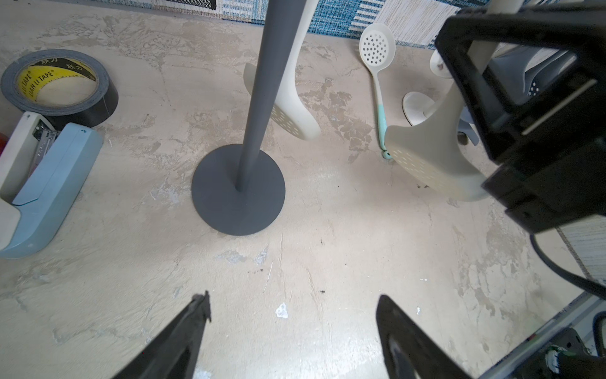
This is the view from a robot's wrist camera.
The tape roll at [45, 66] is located 42.2 cm from the end effector's fingertips.
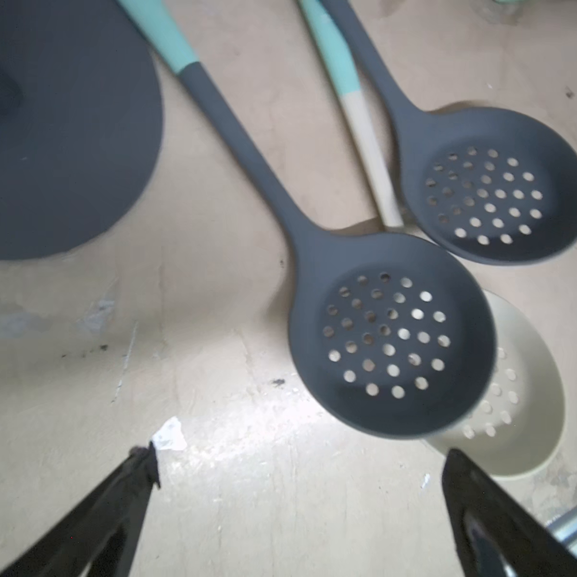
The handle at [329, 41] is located 19.5 cm from the end effector's fingertips.
